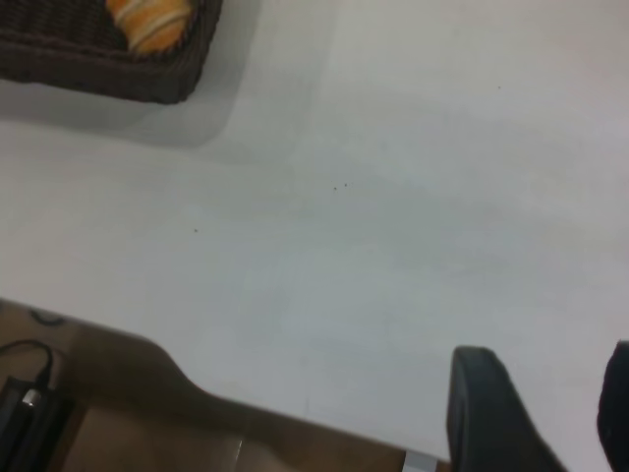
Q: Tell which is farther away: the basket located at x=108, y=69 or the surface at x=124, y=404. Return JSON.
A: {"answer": "surface at x=124, y=404"}
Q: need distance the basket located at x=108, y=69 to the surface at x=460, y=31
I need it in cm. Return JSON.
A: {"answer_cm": 29}
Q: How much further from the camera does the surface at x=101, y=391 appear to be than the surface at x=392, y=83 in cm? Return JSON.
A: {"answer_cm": 76}
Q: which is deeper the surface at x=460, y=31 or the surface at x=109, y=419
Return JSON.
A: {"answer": "surface at x=109, y=419"}
